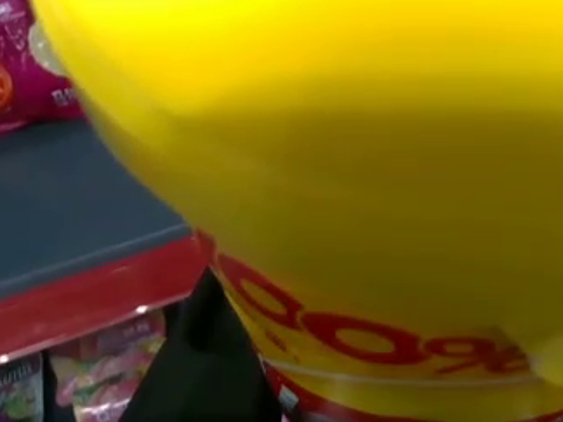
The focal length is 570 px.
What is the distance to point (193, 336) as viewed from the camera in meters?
0.08

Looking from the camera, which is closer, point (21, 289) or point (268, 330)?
point (268, 330)

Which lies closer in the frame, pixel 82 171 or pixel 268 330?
pixel 268 330

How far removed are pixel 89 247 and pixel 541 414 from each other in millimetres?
337

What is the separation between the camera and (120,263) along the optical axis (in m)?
0.35

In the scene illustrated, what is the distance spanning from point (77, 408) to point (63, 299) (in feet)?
1.36

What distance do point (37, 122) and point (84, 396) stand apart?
0.38m

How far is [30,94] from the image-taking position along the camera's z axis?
0.45m

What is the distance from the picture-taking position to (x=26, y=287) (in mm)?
354

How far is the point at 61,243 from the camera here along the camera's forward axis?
1.226 ft

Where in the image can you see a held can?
(468, 141)

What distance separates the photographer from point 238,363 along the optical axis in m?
0.08

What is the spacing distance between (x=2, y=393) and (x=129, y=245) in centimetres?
52.4

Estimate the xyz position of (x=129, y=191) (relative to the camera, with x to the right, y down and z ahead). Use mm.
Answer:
(-101, -14, 399)

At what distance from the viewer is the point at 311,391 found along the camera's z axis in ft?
0.21

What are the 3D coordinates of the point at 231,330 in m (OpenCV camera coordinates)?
(-0.007, 0.017, 0.084)

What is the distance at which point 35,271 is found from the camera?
36.0 cm
